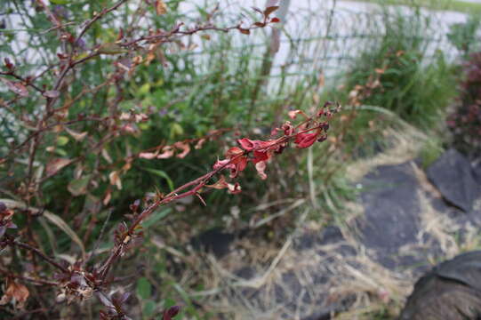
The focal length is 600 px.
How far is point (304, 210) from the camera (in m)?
0.901
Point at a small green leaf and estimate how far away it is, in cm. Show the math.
Pixel: (162, 175)
Opposite edges: (143, 168), (172, 184)
Size in pixels = sqrt((172 - 143)^2 + (184 - 168)^2) = 33 px
Actual size ≈ 4.0 cm
Depth = focal length * actual size / size in pixels = 600 * 4.0 / 33 = 72.7 cm
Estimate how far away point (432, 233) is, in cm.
96.0
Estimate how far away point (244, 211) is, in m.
0.877
